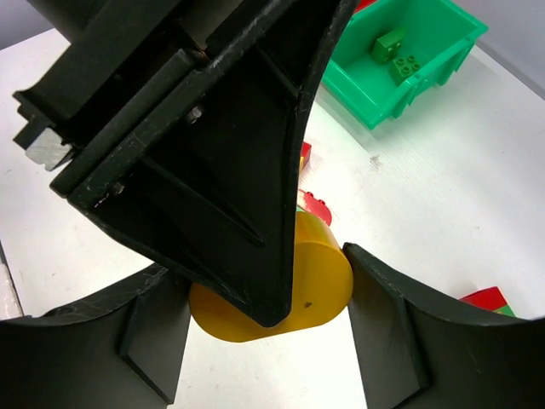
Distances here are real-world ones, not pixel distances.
From point (353, 60) to point (243, 178) it is 44.9 centimetres.
From point (100, 160) to point (505, 183) it is 46.3 centimetres.
From point (39, 48) to point (288, 162) it is 60.9 centimetres.
From where the picture was taken, point (288, 162) is about 9.2 centimetres away.
The camera sees point (243, 178) at a depth of 9.3 centimetres.
Seen from the camera, point (100, 160) lies at a depth of 7.6 centimetres.
